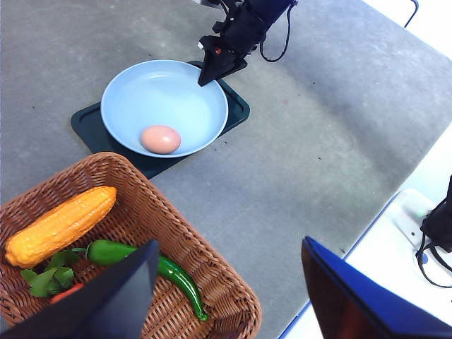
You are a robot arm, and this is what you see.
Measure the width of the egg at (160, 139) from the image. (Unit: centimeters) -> approximately 5.9 cm
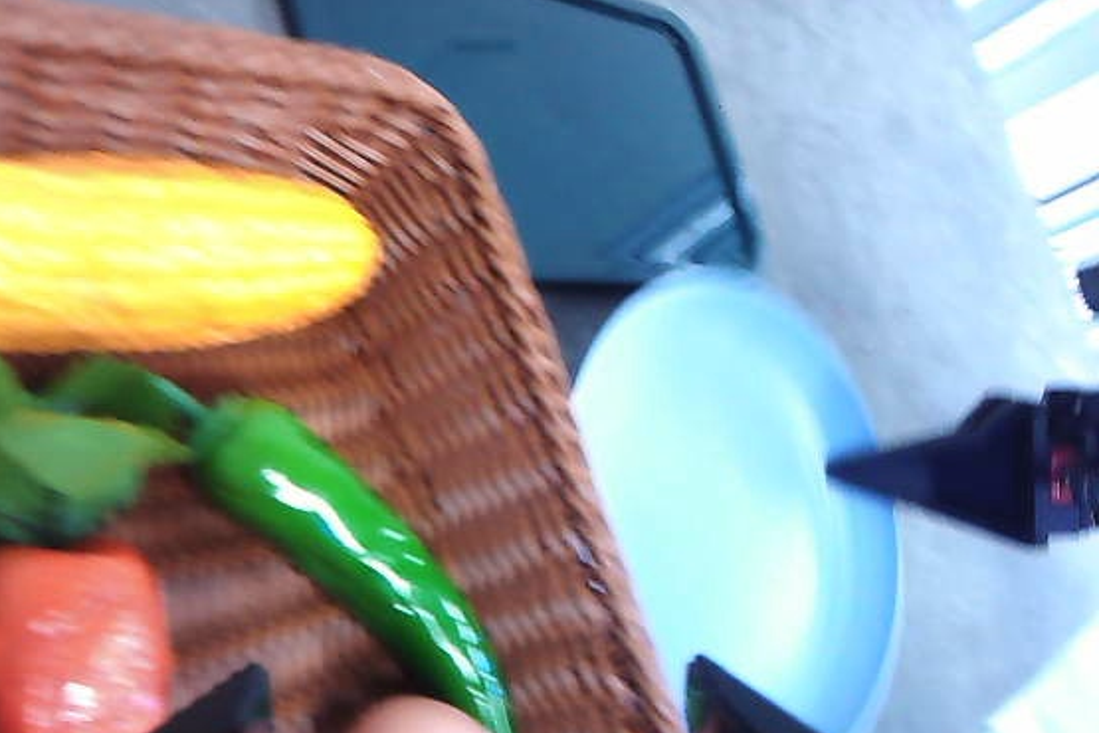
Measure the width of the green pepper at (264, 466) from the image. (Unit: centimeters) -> approximately 2.7 cm
